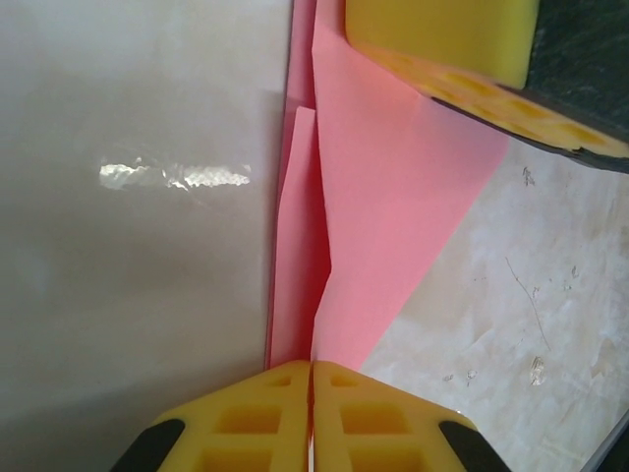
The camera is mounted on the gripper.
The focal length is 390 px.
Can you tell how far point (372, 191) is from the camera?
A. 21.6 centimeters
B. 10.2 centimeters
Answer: B
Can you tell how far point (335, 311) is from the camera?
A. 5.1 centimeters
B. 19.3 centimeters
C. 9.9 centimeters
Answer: C
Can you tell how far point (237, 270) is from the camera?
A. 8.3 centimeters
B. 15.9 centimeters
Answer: A
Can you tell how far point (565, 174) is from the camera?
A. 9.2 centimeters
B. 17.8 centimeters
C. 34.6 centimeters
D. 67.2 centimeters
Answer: B
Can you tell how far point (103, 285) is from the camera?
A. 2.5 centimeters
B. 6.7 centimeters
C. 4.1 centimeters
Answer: B
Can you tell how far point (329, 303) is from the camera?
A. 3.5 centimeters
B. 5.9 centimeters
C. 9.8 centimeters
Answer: C
